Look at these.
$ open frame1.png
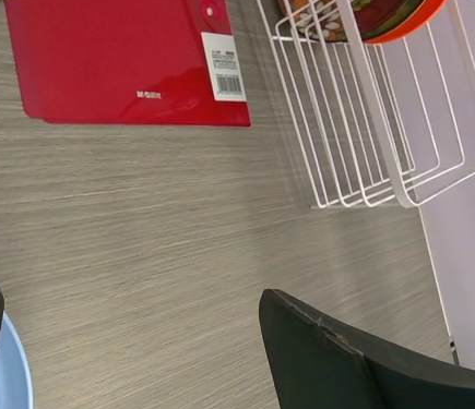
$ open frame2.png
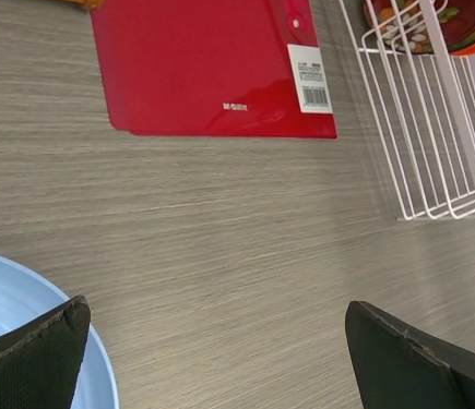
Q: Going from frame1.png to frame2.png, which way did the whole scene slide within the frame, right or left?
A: right
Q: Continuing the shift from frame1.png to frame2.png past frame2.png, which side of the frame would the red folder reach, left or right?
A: right
